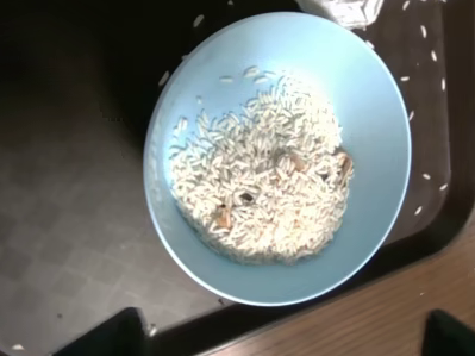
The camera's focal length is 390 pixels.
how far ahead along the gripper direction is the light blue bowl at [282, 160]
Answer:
10.3 cm in the pointing direction.
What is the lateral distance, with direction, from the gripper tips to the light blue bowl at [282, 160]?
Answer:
It's 0.2 cm right.
